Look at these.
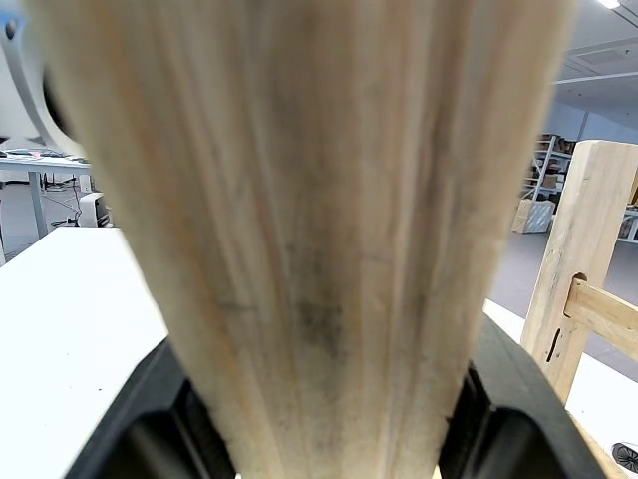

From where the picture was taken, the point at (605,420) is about 0.282 meters away.
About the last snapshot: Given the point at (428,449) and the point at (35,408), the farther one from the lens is the point at (35,408).
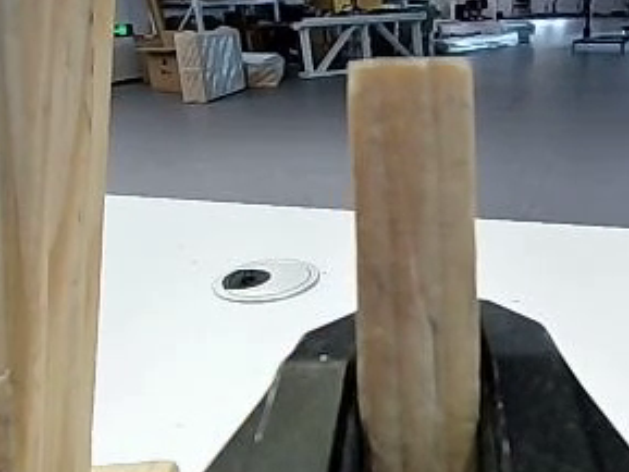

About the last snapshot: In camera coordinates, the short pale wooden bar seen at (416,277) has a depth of 0.066 meters.
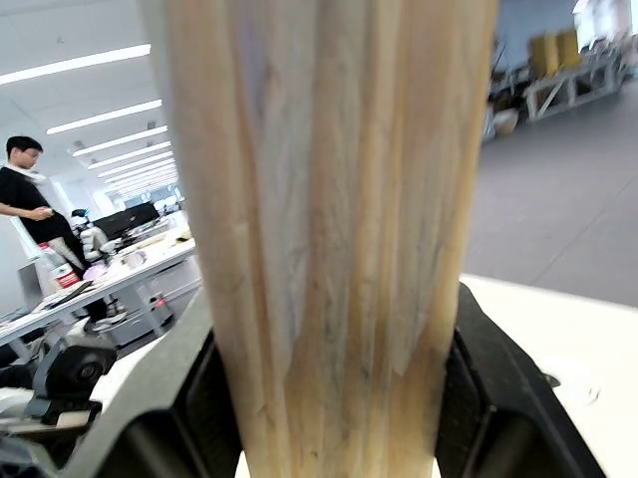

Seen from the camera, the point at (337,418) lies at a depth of 0.064 meters.
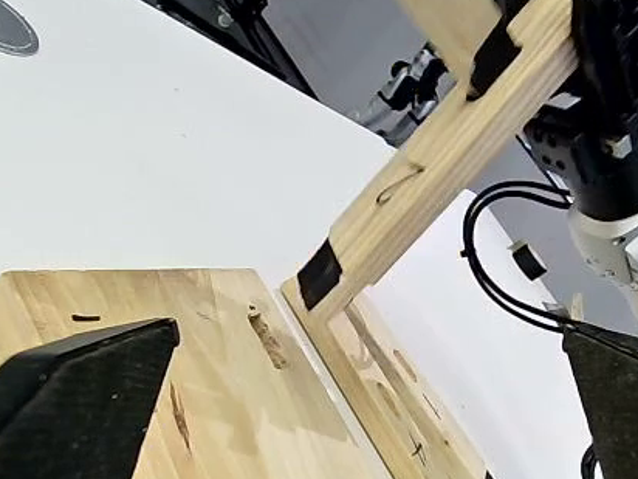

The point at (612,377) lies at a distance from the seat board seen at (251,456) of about 0.170 meters.
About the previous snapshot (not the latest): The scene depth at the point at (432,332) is 0.058 meters.
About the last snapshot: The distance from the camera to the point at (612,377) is 0.071 meters.
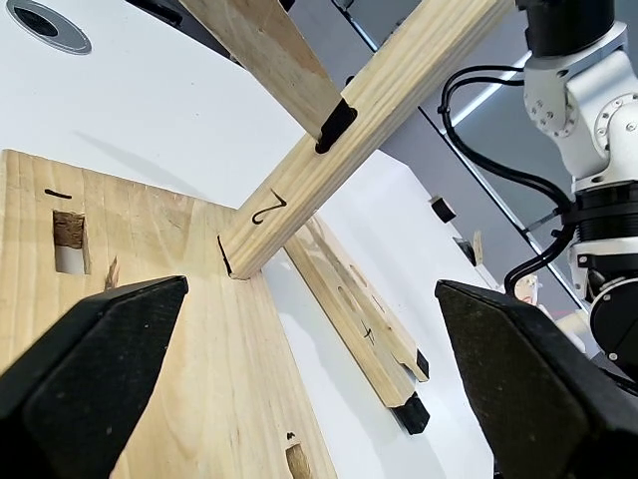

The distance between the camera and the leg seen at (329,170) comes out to 0.173 meters.
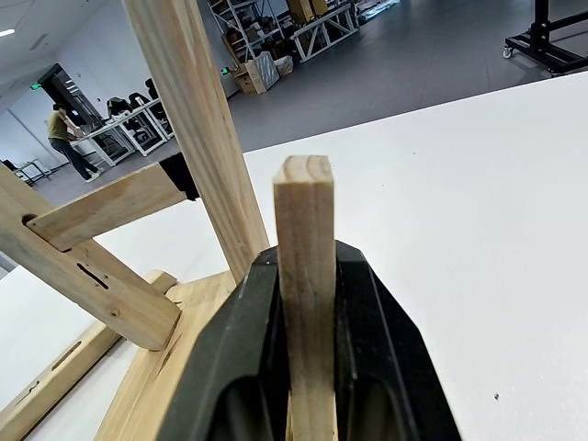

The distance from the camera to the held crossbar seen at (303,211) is 0.061 meters.
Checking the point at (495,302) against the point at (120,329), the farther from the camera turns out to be the point at (120,329).
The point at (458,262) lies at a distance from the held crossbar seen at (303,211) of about 0.180 meters.
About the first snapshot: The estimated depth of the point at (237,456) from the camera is 0.063 meters.
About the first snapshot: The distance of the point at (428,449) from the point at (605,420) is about 0.345 meters.
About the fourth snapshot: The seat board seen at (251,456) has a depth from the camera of 0.203 meters.
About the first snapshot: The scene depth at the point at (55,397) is 0.252 meters.
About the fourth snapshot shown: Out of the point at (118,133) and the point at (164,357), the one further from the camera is the point at (118,133).
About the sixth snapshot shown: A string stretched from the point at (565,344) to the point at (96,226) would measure 0.289 meters.
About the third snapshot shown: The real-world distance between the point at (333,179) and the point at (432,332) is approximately 0.034 meters.
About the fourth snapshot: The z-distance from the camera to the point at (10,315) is 0.183 meters.
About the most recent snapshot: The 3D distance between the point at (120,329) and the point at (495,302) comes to 0.278 meters.
